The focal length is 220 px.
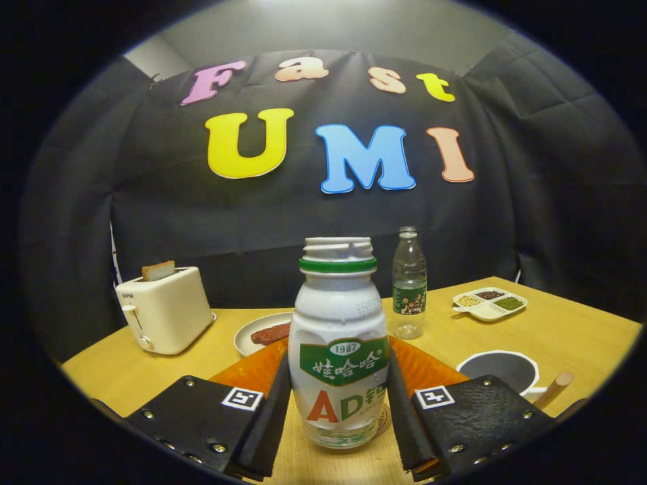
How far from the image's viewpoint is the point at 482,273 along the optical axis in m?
0.77

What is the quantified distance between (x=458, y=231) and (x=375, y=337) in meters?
0.84

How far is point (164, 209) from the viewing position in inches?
25.75

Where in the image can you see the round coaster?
(382, 422)

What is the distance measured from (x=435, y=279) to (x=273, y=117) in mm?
941

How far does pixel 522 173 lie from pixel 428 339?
3.147 ft

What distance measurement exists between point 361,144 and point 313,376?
31.99 inches

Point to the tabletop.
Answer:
(569,329)

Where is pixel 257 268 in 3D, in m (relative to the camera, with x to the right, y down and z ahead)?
(-0.220, 0.096, 0.701)

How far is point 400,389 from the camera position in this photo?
7.3 cm

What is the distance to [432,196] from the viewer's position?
748 mm

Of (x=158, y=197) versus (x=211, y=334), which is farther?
(x=158, y=197)

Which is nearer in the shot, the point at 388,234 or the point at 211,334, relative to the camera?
the point at 211,334

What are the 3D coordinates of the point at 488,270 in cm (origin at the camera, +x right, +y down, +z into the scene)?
(71.7, 13.5, 76.6)

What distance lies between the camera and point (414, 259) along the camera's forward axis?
0.36 meters

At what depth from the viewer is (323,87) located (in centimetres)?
70.6

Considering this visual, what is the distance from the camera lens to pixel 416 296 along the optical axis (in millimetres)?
344

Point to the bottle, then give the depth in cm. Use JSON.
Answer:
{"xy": [340, 351], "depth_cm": 9.0}

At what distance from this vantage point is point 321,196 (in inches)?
28.28

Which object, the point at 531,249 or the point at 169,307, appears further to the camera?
the point at 531,249
